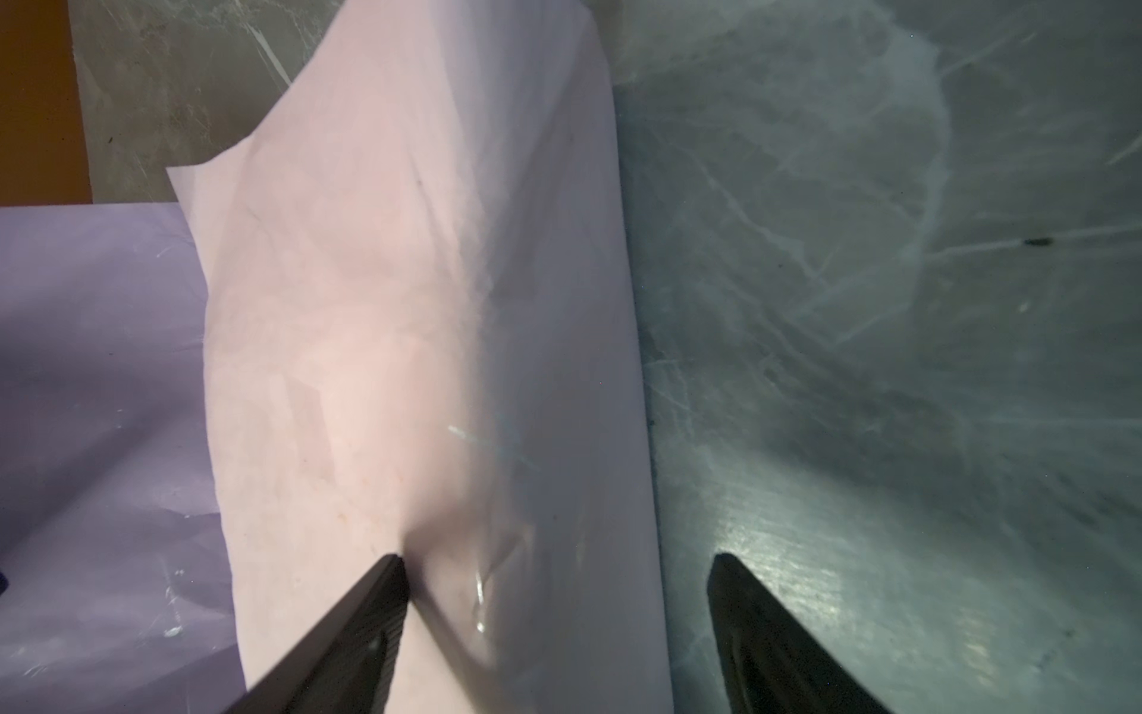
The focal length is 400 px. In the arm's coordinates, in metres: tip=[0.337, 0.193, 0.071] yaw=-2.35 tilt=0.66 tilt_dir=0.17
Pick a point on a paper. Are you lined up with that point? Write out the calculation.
Paper: pixel (426, 420)
Where the gripper would land if it went straight down: (641, 480)
Error right in the picture ~ -0.023 m
Error up in the picture ~ 0.035 m
Picture right, in the arm's axes = (cos(yaw), sin(yaw)) = (cos(-2.35), sin(-2.35)) = (-0.703, -0.711)
Picture up, in the arm's axes = (-sin(yaw), cos(yaw)) = (0.711, -0.703)
Move = error right * picture right + error up * picture up = -0.023 * (-0.703, -0.711) + 0.035 * (0.711, -0.703) = (0.041, -0.008) m
Goal = tip + move = (0.337, 0.193) + (0.041, -0.008) = (0.378, 0.185) m
Distance to move = sqrt(0.041**2 + (-0.008)**2) = 0.042 m
Lined up (within 0.02 m)? 0.042 >= 0.02, so no
